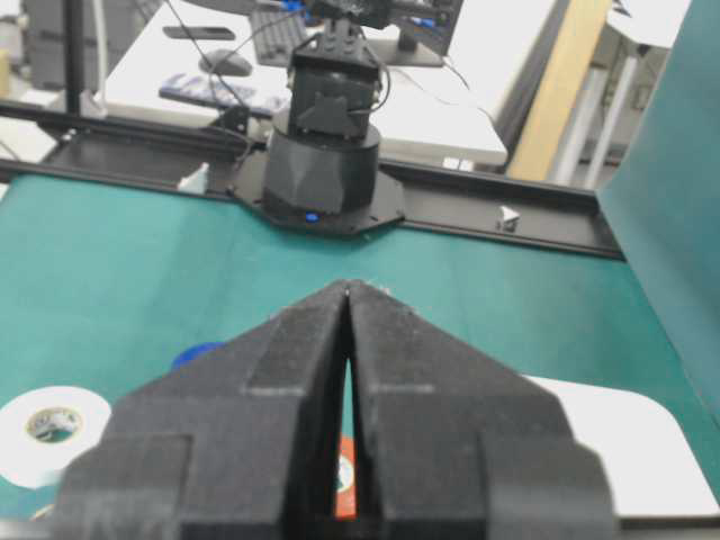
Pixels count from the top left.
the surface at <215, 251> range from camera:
70.7 cm
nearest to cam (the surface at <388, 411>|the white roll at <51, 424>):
the surface at <388, 411>
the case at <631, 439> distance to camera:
55.8 cm
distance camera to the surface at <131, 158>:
86.1 cm
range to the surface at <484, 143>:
121.0 cm
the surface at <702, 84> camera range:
68.9 cm
